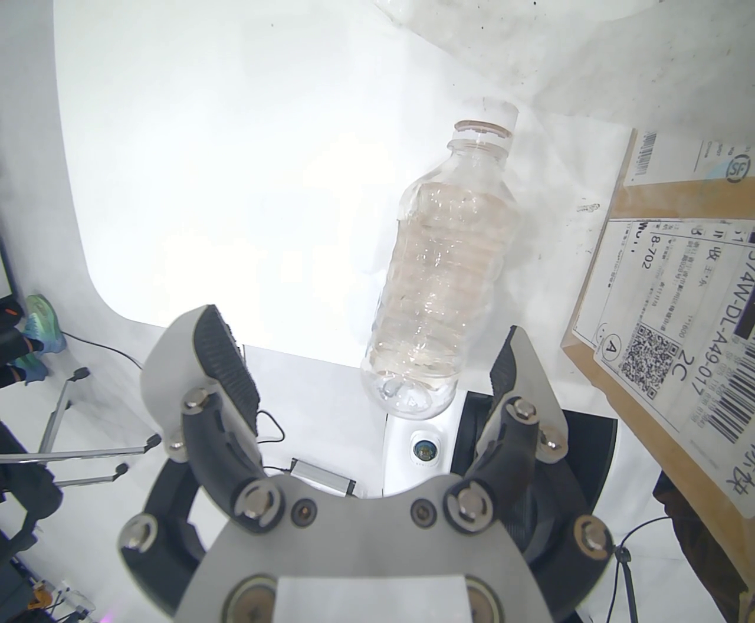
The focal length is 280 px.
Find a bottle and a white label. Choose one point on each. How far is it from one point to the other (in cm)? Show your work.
Bottle: pixel (460, 217), depth ≈ 14.0 cm
White label: pixel (667, 312), depth ≈ 11.3 cm
Gap across the image ≈ 9.7 cm
Depth gap = 14.0 - 11.3 = 2.7 cm
Straight-line distance = √(gap across the image² + depth gap²) = √(9.7² + 2.7²) = 10.1 cm
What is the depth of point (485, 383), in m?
0.23
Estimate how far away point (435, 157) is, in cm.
18.0
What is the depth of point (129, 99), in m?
0.21
